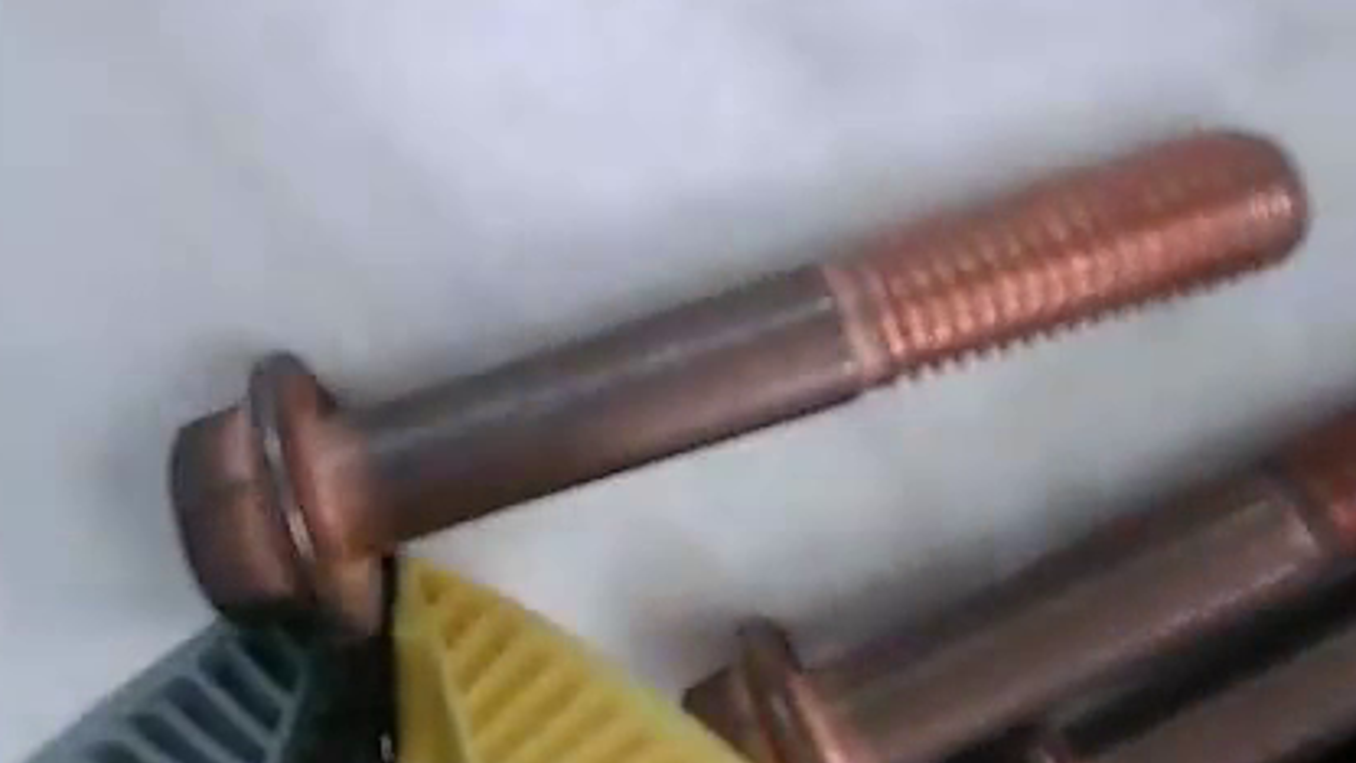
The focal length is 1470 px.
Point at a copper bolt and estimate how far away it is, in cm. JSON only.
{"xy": [294, 487], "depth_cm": 11.5}
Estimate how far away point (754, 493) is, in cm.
13.1
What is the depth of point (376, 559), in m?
0.121
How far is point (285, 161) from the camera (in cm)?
11.7
